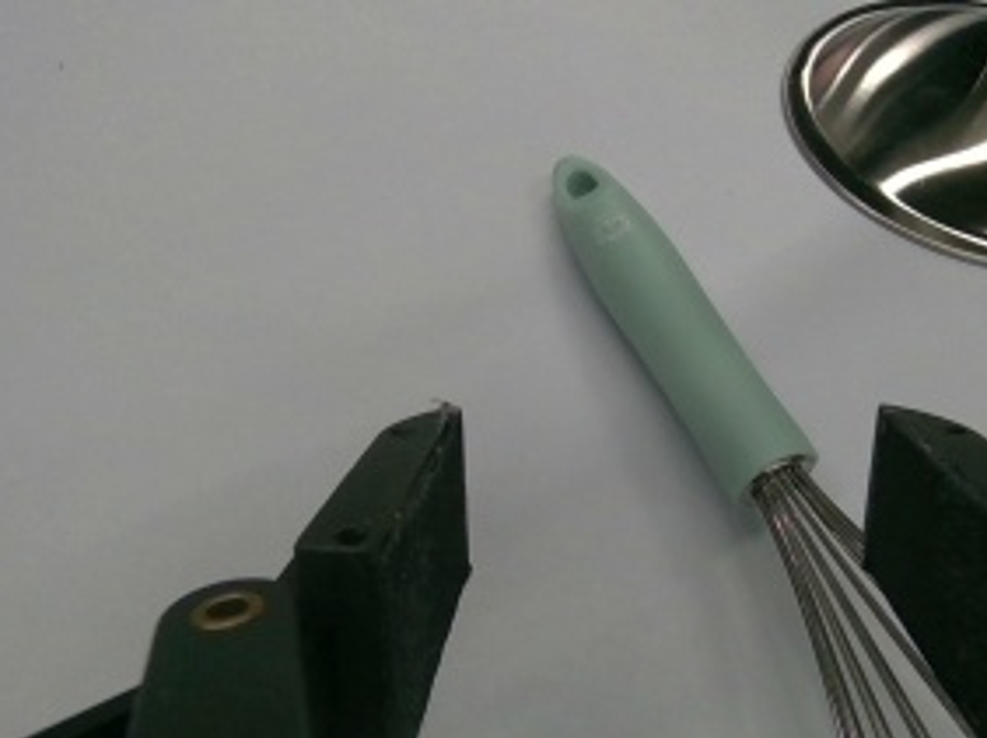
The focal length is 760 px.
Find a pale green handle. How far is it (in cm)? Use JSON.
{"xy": [750, 438], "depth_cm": 17.3}
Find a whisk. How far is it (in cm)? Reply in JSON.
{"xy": [883, 690], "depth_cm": 16.8}
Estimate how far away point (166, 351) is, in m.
0.211
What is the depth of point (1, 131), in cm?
25.5
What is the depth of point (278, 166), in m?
0.250
